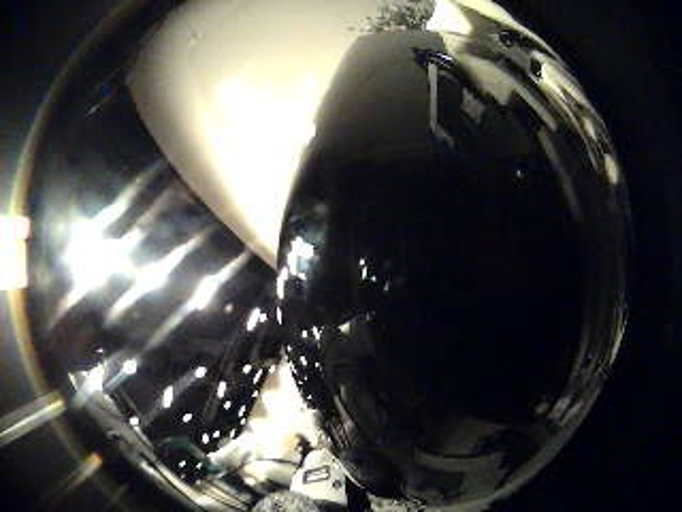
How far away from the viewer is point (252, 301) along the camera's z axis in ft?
12.778

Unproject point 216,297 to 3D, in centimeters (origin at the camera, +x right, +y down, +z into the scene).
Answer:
(-277.0, 104.4, 300.2)

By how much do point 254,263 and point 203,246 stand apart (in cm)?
143.8

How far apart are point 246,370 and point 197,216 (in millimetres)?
4356

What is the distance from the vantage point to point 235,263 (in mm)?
3525

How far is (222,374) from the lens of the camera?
9.532ft

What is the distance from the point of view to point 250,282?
3.875m

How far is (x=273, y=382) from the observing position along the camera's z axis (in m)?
4.284

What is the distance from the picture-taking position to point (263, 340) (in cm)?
426.4

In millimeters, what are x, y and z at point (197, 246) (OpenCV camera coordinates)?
(-2988, -105, 2687)

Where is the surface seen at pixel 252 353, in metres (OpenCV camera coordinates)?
(-2.541, 2.991, 3.875)

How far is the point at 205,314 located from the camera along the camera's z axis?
2.713 meters

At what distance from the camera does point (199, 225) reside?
8.963 feet

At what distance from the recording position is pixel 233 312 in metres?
3.352
